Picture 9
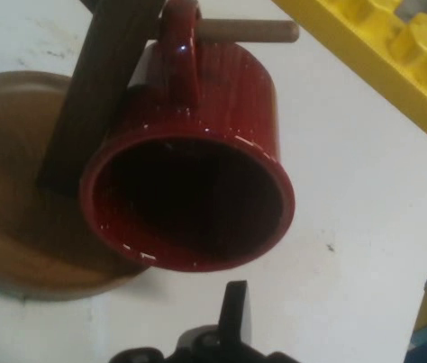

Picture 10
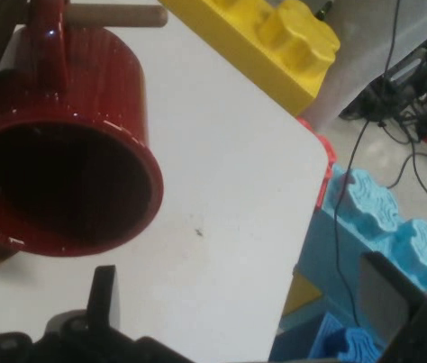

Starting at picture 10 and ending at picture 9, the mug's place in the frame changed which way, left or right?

Right.

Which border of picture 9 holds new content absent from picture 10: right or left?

Left.

